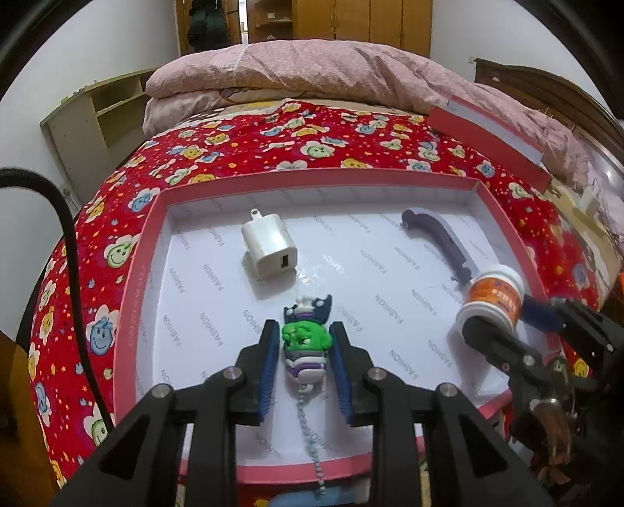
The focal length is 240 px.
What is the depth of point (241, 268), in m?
0.15
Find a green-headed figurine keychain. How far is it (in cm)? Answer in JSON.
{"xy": [305, 339], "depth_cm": 10.6}
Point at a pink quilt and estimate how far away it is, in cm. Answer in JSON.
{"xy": [312, 74], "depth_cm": 49.9}
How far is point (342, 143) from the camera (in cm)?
27.2
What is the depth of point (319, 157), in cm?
23.3
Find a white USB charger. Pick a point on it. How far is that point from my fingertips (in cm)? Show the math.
Where the fingertips would meet: at (301, 328), depth: about 13.1 cm
White USB charger: at (269, 246), depth: about 13.2 cm
Forward = object depth - fingertip depth = 13.2 - 13.1 = 0.1 cm
Right of the fingertips: about -1.8 cm
Down from the fingertips: about -4.6 cm
Total distance = sqrt(forward^2 + right^2 + down^2) = sqrt(0.1^2 + (-1.8)^2 + (-4.6)^2) = 4.9 cm
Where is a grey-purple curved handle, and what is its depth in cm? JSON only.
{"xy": [437, 238], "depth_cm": 16.5}
